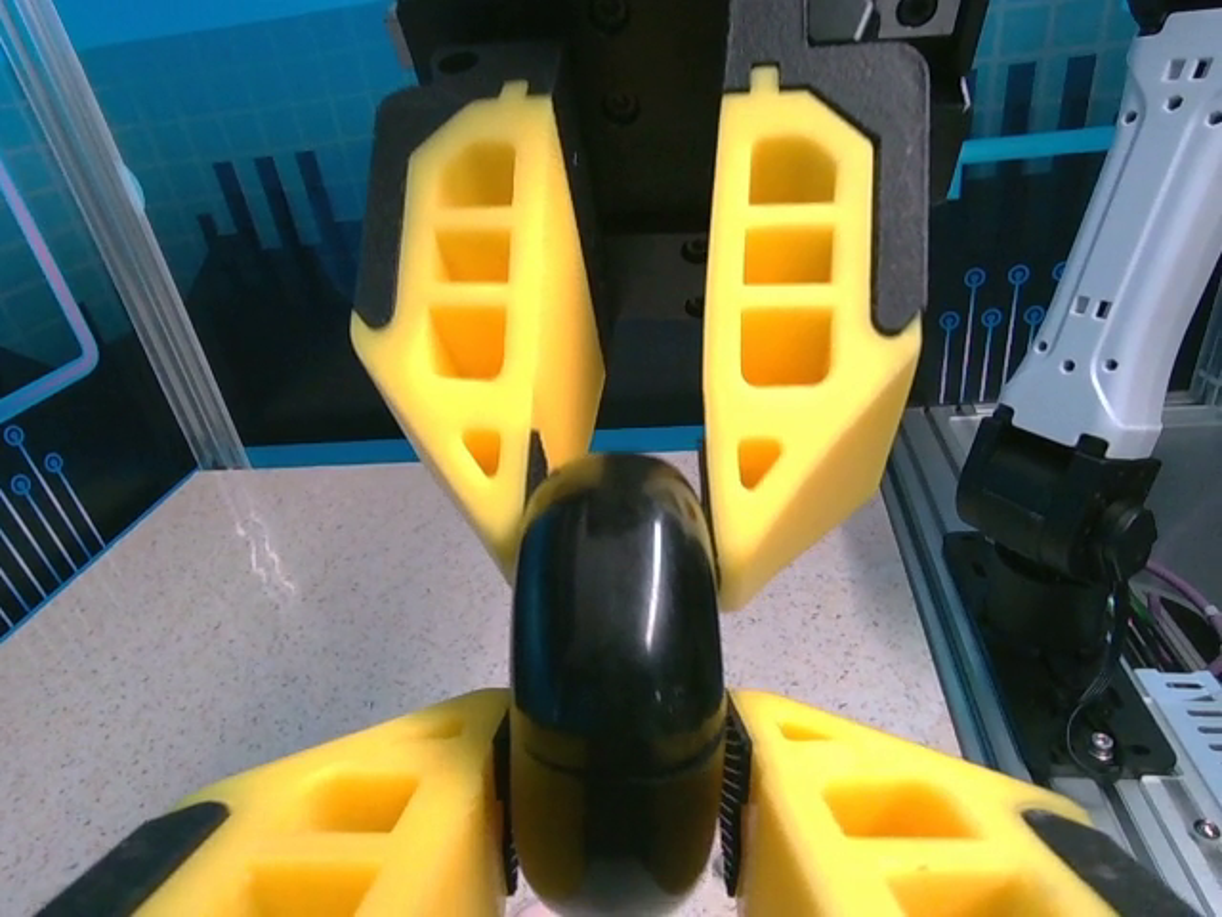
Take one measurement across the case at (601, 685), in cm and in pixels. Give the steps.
True size ~ 1.9 cm
Opposite edges: (513, 684), (725, 688)
Size in pixels = sqrt((725 - 513)**2 + (688 - 684)**2) = 212 px
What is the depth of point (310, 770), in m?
0.067
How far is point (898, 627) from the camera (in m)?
0.481
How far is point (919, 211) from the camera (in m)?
0.087
